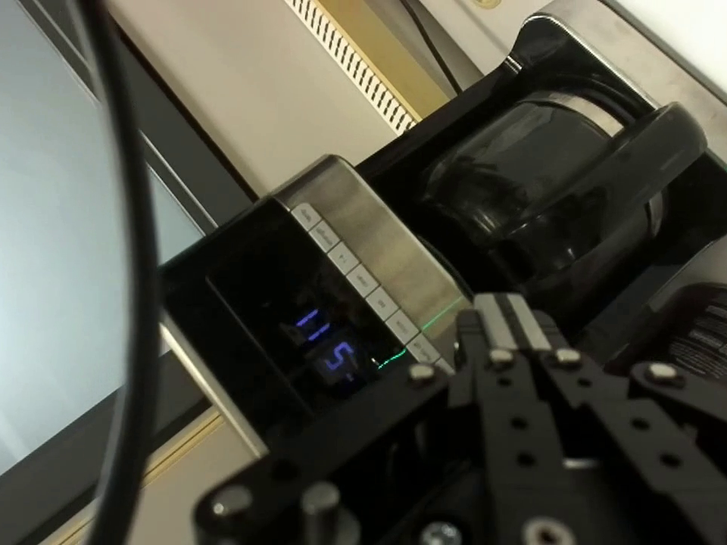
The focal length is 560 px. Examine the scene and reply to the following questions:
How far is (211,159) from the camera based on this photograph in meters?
0.670

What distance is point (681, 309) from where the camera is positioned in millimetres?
438

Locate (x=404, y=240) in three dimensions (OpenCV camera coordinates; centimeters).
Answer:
(2.2, -1.8, 30.3)

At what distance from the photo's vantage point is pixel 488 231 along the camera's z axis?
33.3cm

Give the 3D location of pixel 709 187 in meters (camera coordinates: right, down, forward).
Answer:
(0.218, -0.054, 0.337)

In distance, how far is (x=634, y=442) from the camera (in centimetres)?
9.0

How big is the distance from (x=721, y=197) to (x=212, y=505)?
0.359 m

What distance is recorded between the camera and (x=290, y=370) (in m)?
0.278

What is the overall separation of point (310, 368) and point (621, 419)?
0.648 ft

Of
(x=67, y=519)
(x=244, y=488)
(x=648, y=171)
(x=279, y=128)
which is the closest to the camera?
(x=244, y=488)

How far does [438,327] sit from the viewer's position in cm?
28.4

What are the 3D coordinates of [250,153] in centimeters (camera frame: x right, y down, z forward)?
(-13.2, -14.0, 66.5)

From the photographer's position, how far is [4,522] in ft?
1.804

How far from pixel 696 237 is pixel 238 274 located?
0.297 meters

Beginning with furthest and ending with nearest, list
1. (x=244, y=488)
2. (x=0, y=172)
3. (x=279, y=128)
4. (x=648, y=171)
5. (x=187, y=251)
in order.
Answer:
(x=0, y=172) → (x=279, y=128) → (x=187, y=251) → (x=648, y=171) → (x=244, y=488)

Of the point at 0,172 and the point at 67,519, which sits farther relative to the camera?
the point at 0,172

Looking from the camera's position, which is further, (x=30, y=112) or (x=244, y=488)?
(x=30, y=112)

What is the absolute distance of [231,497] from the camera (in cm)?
8.7

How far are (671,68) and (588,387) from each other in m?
0.315

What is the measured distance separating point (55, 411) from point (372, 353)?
1.808ft

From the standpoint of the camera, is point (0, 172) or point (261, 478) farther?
point (0, 172)

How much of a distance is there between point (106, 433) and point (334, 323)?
402mm

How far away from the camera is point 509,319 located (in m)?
0.152
